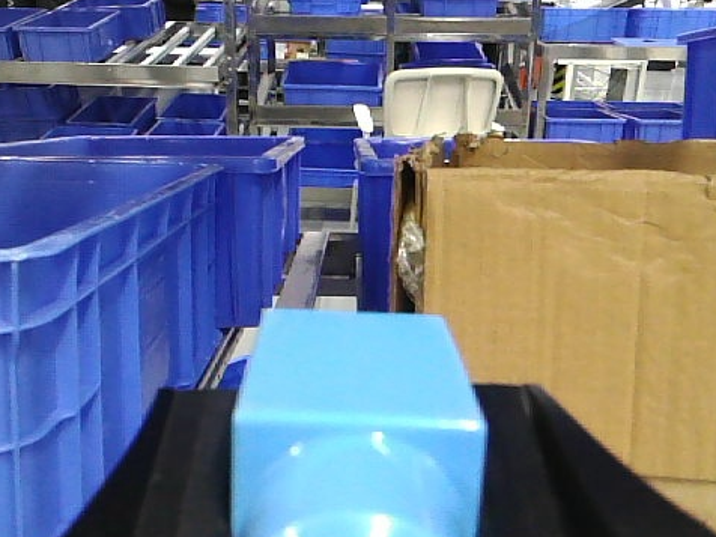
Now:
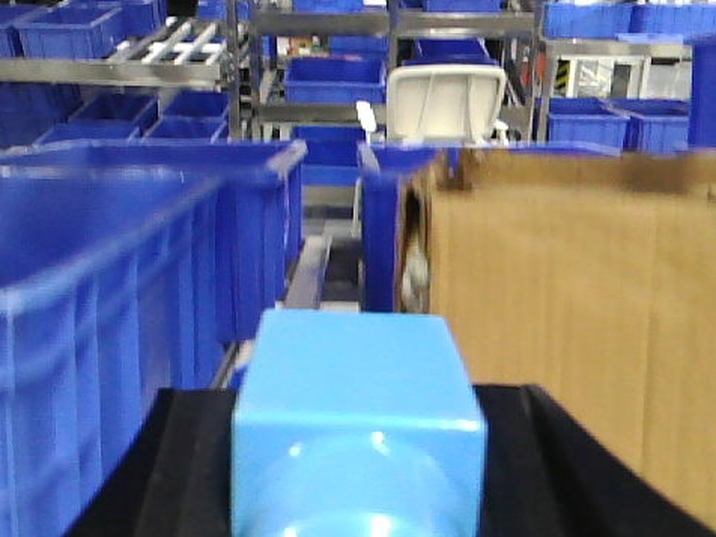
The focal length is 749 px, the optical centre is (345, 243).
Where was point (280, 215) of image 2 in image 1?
[278, 208]
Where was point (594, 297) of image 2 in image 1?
[585, 264]
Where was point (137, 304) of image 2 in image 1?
[137, 276]
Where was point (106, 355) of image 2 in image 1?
[106, 321]
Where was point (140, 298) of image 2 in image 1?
[140, 272]
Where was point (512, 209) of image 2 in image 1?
[504, 178]
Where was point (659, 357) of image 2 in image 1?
[648, 322]
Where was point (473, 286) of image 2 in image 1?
[466, 254]
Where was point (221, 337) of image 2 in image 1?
[220, 324]
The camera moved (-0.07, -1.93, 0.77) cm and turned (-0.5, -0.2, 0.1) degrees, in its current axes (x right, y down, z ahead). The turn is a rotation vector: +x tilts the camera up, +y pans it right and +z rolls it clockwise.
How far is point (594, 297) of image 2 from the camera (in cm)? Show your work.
Match in image 1: (585, 264)
Lens distortion: small
Without the rotation = (585, 264) rotated by (0.5, 0.2, -0.1) degrees = (588, 257)
Shift in y = 257 − 297 = -40 px
Pixels from centre = 257 − 243 = 14 px
Depth = (focal length × move down − pixels from centre × move ahead) ÷ shift = (749 × (-1.93) − 14 × 0.77) ÷ (-40) = (-1445.57 − 10.78) ÷ (-40) = -1456.35 ÷ (-40) = 36.4 cm
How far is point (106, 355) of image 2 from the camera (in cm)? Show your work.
Match in image 1: (106, 321)
Lens distortion: small
Without the rotation = (106, 321) rotated by (0.5, 0.2, -0.1) degrees = (109, 315)
Shift in y = 315 − 355 = -40 px
Pixels from centre = 315 − 243 = 72 px
Depth = (focal length × move down − pixels from centre × move ahead) ÷ shift = (749 × (-1.93) − 72 × 0.77) ÷ (-40) = (-1445.57 − 55.44) ÷ (-40) = -1501.01 ÷ (-40) = 37.5 cm
